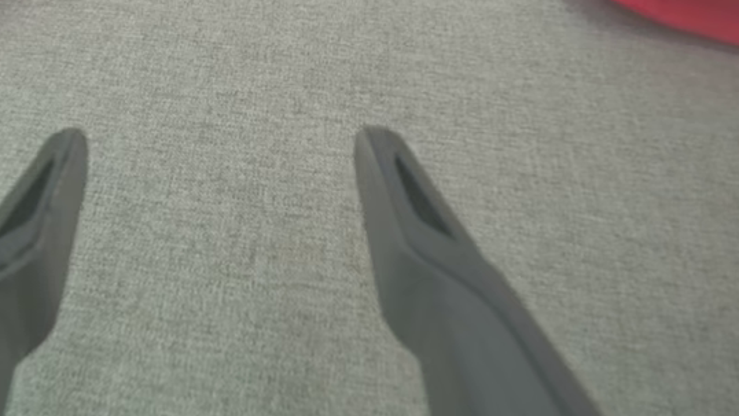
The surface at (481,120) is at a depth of 22.5 cm.
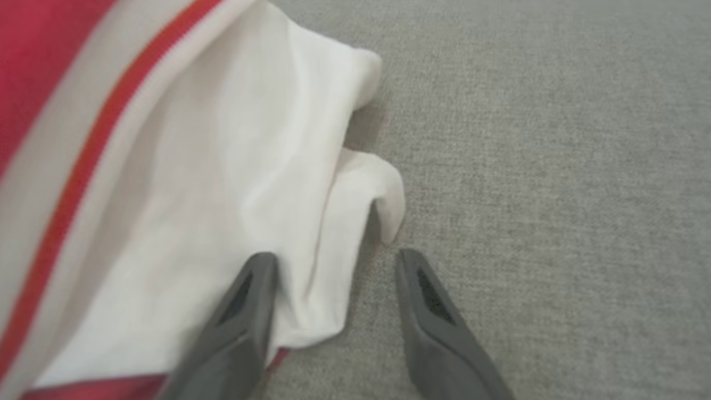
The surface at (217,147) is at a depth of 11.1 cm.
